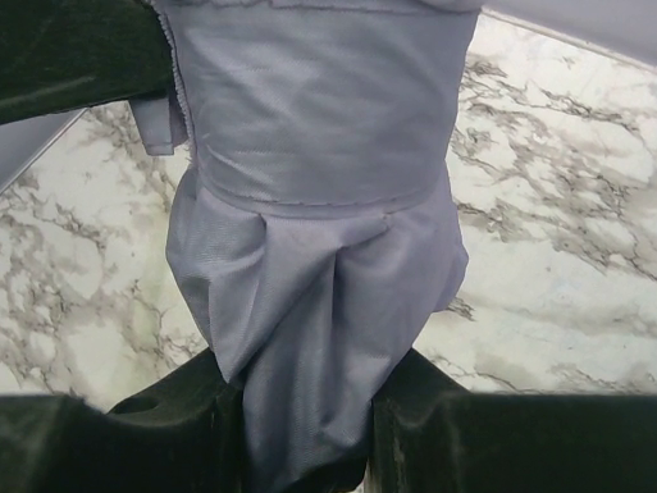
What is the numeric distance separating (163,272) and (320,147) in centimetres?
49.1

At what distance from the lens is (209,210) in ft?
0.242

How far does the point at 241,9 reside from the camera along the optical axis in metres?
0.063

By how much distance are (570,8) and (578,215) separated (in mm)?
241

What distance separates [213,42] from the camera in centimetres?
6.5

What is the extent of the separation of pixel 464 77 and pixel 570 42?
0.123 metres

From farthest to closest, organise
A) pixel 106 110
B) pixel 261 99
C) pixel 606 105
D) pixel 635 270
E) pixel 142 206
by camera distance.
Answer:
pixel 106 110 → pixel 142 206 → pixel 606 105 → pixel 635 270 → pixel 261 99

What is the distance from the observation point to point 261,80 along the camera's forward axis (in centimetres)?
6.6

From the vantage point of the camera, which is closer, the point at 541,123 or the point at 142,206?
the point at 541,123

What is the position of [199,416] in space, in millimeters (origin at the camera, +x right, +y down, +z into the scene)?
(-18, 23, 69)

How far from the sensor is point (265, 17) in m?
0.063

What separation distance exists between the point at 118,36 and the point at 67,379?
49.9 cm

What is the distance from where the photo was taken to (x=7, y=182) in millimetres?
656

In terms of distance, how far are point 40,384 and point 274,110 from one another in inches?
21.22

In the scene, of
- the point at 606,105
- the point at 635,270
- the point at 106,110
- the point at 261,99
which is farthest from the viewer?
the point at 106,110

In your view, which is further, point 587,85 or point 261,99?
point 587,85

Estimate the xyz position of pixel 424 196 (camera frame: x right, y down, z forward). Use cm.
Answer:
(1.5, -0.8, 7.9)

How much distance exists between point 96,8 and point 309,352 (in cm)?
6.3

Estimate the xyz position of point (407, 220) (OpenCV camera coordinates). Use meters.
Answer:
(0.012, -0.004, 0.077)

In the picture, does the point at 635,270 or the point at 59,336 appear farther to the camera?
the point at 59,336

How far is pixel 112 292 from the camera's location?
0.530m

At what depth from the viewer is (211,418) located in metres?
0.072

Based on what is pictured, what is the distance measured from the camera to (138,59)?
8.4cm
